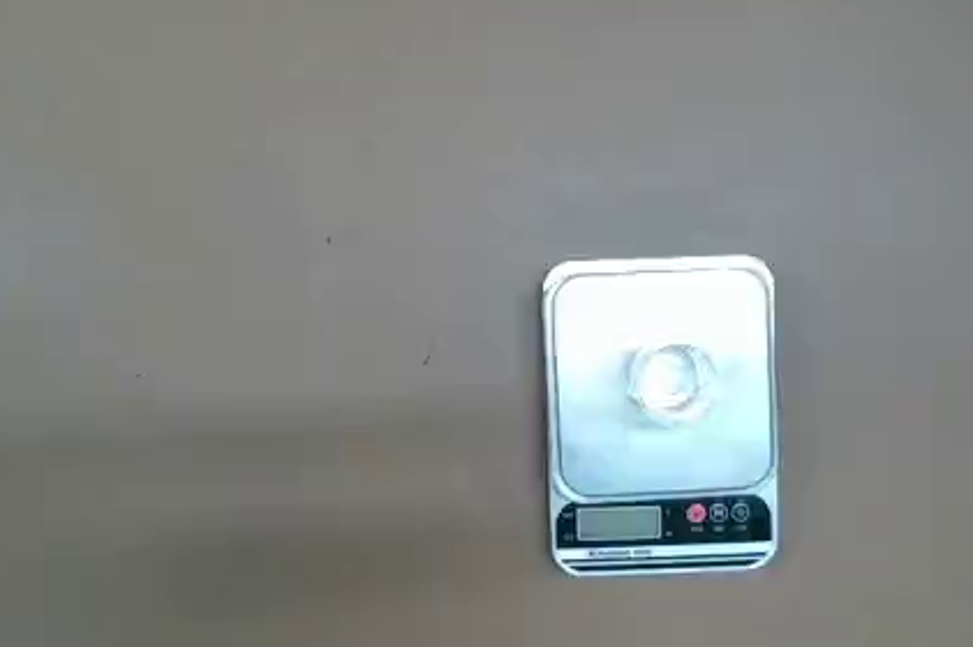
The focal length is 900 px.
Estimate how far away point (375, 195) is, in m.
0.583
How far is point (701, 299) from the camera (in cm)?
55.6
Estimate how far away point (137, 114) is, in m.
0.579
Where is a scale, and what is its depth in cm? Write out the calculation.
Location: (659, 345)
Opposite edges: (657, 260), (665, 572)
Apparent size = sqrt((665 - 657)**2 + (572 - 260)**2) = 312 px
Real size ~ 20.1 cm
Depth = focal length * real size / apparent size = 900 * 20.1 / 312 = 58.0 cm
